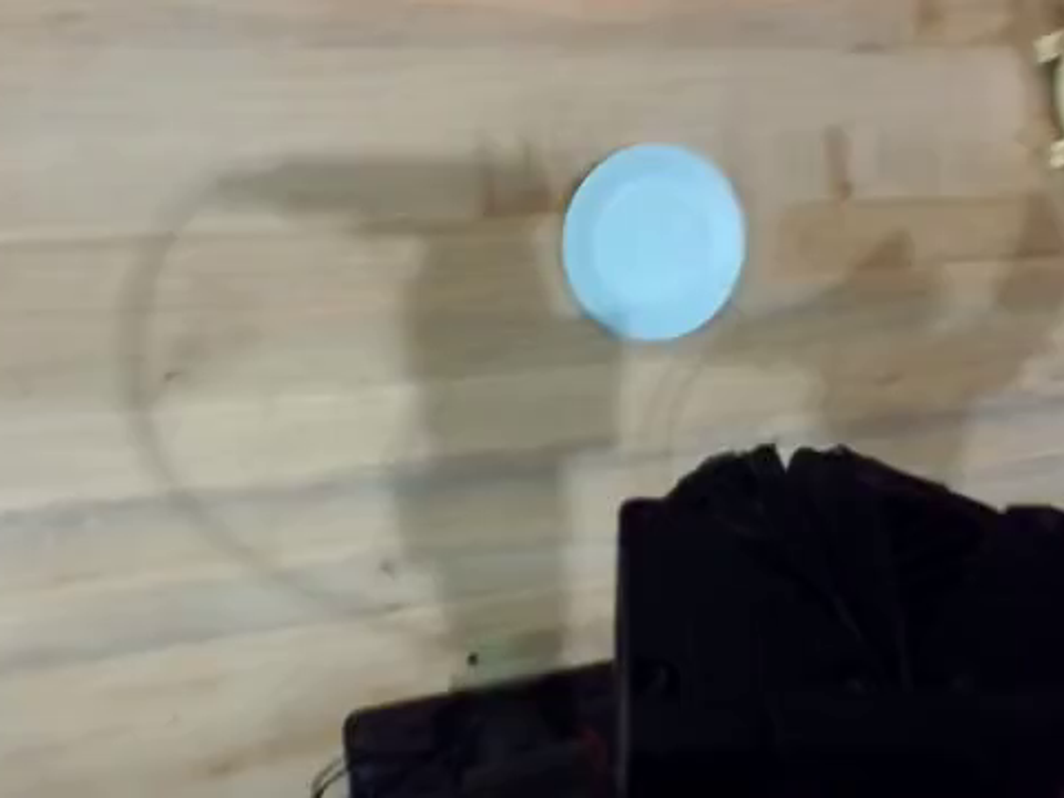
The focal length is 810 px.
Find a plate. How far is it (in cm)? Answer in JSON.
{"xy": [655, 224], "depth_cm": 49.0}
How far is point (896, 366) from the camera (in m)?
0.555
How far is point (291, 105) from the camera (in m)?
0.431
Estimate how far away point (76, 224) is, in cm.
41.6
